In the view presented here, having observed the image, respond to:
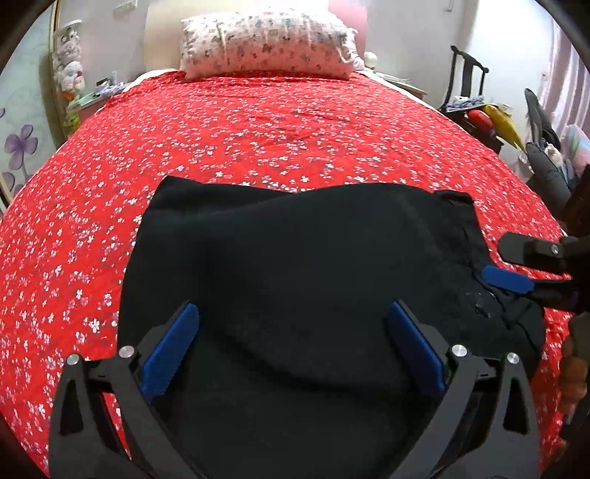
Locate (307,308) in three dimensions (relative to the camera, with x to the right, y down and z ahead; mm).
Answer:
(6, 34, 111)

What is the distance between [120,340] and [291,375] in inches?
4.02

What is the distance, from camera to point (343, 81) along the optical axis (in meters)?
0.705

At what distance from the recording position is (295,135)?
1.039 ft

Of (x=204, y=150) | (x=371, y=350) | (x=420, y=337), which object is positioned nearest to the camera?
(x=420, y=337)

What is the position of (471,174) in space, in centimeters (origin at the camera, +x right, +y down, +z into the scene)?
(33.5, -12.7, 32.1)

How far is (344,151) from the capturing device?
11.46 inches

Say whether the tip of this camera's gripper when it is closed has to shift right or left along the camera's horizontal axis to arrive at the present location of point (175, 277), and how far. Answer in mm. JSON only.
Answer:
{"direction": "left", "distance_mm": 68}

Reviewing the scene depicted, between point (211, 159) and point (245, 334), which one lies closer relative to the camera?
point (245, 334)

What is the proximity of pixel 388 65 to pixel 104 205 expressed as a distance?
1997 millimetres

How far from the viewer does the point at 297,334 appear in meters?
0.105

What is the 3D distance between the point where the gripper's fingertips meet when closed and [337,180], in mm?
156

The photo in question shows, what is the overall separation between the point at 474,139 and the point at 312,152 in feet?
2.250

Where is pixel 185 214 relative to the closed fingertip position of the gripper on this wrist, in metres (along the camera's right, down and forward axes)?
(-0.076, -0.053, 0.015)

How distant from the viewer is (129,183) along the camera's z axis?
22.0cm

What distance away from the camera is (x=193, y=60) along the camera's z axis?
0.578 meters

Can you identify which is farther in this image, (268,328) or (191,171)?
(191,171)

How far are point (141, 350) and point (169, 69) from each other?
1495 millimetres

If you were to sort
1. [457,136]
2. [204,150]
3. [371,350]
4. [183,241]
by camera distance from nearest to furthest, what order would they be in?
1. [371,350]
2. [183,241]
3. [204,150]
4. [457,136]

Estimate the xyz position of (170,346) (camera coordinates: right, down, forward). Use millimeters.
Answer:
(-51, 43, 76)

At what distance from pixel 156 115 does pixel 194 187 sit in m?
0.411

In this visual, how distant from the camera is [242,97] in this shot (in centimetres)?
46.8

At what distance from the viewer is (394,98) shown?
0.676 m

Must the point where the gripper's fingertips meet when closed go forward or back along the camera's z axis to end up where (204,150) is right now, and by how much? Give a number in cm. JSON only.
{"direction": "forward", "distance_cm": 14.2}

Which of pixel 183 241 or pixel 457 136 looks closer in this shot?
pixel 183 241

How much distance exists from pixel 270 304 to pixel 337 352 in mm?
41

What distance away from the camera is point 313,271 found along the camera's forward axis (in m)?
0.122
